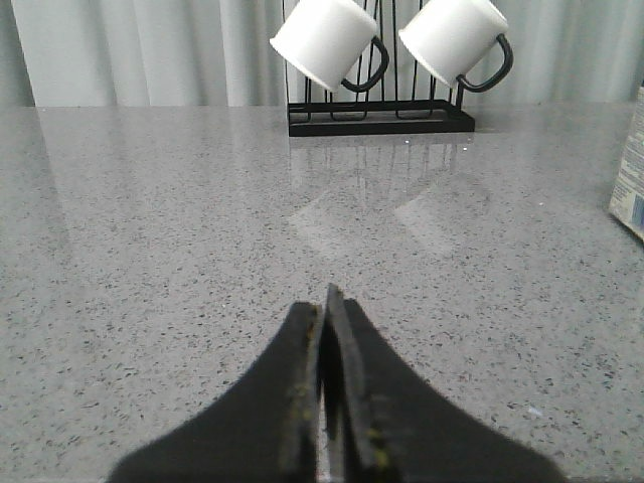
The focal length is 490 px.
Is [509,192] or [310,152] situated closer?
[509,192]

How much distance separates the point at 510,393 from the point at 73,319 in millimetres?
213

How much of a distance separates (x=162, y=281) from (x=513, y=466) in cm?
25.8

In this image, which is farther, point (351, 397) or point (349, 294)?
point (349, 294)

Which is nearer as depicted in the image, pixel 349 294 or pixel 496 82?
pixel 349 294

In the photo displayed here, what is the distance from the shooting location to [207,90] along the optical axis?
29.66 inches

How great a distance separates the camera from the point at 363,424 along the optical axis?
6.9 cm

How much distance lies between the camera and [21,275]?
0.298 metres

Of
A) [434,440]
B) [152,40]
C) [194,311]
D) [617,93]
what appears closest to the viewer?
[434,440]

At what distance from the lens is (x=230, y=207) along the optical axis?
388 mm

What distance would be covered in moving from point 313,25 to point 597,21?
1.543ft

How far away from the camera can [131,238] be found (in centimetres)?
34.0

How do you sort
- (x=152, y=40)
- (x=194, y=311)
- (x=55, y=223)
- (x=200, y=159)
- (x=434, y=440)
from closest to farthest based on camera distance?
1. (x=434, y=440)
2. (x=194, y=311)
3. (x=55, y=223)
4. (x=200, y=159)
5. (x=152, y=40)

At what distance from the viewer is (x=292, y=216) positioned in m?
0.371

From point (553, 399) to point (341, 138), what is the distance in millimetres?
410

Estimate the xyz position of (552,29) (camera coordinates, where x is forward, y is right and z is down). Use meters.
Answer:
(0.718, 0.332, -0.273)

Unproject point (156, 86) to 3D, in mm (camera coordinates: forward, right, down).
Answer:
(735, -247, -197)

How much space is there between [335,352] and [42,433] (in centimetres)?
15.3

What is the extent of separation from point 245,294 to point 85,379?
3.51 inches

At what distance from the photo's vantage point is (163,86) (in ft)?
2.412

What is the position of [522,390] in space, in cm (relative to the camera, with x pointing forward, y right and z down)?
(20.8, 8.4, 7.2)

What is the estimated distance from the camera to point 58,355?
231 mm

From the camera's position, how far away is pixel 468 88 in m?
0.552
